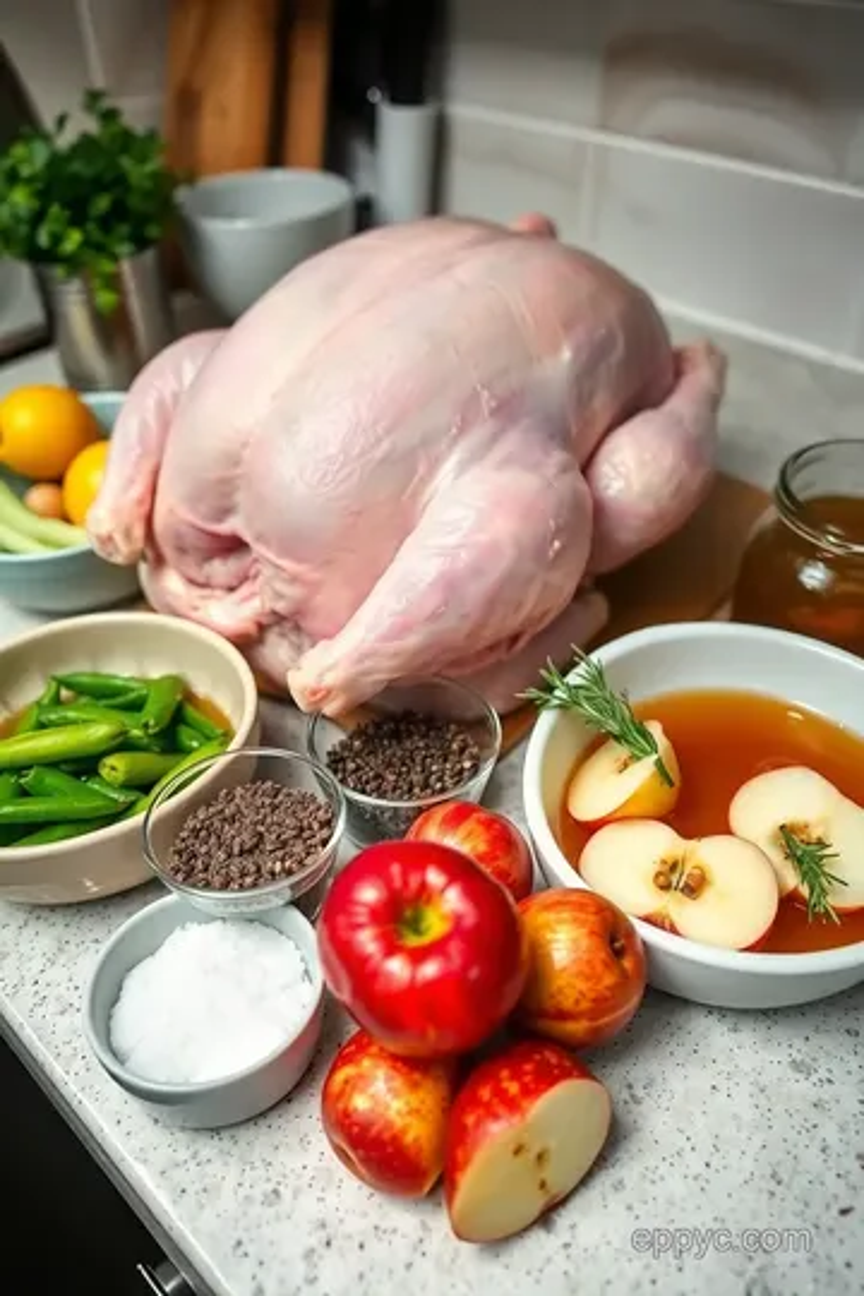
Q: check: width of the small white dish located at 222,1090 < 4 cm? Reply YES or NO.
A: NO
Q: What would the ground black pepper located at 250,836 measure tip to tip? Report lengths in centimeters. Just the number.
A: 7.0
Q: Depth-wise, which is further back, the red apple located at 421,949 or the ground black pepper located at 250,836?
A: ground black pepper
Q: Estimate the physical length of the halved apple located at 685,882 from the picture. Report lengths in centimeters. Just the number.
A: 7.9
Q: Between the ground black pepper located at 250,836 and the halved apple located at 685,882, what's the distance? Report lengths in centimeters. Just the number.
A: 17.4
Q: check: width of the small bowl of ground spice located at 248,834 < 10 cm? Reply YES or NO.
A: YES
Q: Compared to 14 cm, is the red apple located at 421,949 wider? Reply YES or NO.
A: NO
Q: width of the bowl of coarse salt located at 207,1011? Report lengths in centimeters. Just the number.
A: 9.1
